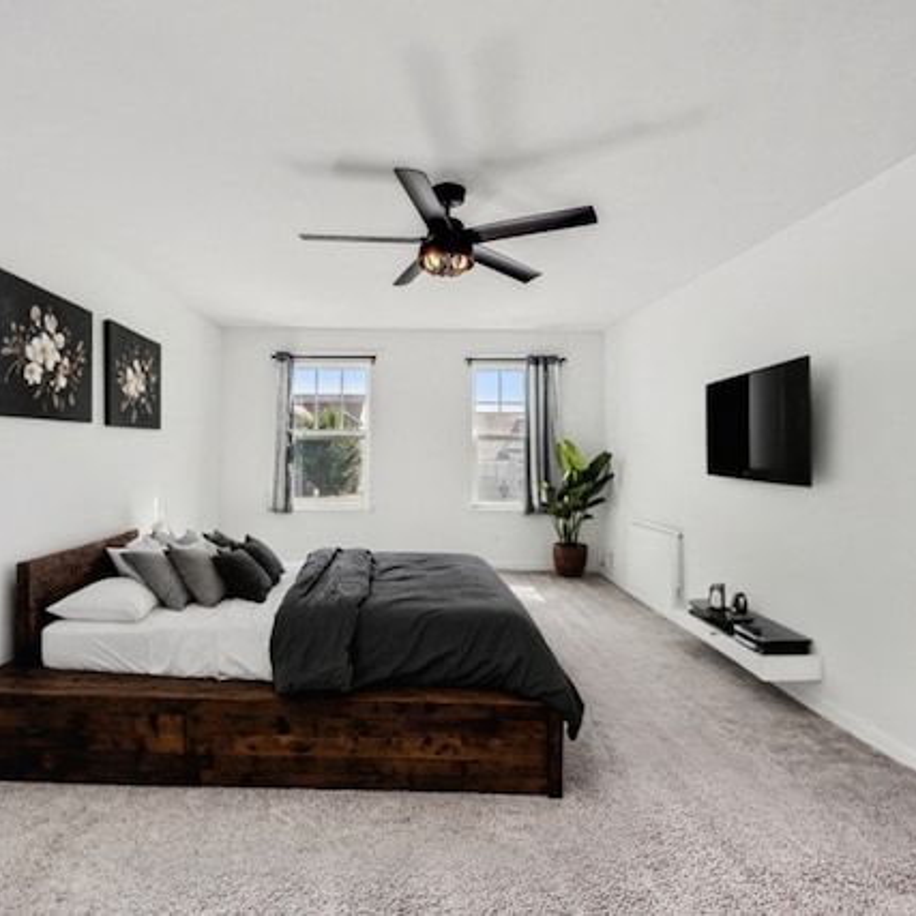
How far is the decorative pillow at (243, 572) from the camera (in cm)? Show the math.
Edge pixels: (218, 576), (270, 576)
Physical span ≈ 26.3 cm
Span in the image = 270 − 218 = 52 px
Focal length ≈ 620 px
Depth = focal length × physical span / span in the image = 620 × 26.3 / 52 = 313.6 cm
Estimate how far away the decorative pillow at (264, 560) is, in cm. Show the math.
Edge pixels: (245, 535), (282, 576)
Physical span ≈ 32.3 cm
Span in the image = √((282 − 245)² + (576 − 535)²) = 55 px
Depth = focal length × physical span / span in the image = 620 × 32.3 / 55 = 364.1 cm
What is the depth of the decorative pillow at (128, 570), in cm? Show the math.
Edge pixels: (145, 534), (119, 575)
Physical span ≈ 26.1 cm
Span in the image = √((145 − 119)² + (575 − 534)²) = 49 px
Depth = focal length × physical span / span in the image = 620 × 26.1 / 49 = 330.2 cm
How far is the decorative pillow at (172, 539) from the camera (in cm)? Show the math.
Edge pixels: (152, 537), (203, 539)
Physical span ≈ 30.5 cm
Span in the image = √((203 − 152)² + (539 − 537)²) = 51 px
Depth = focal length × physical span / span in the image = 620 × 30.5 / 51 = 370.8 cm
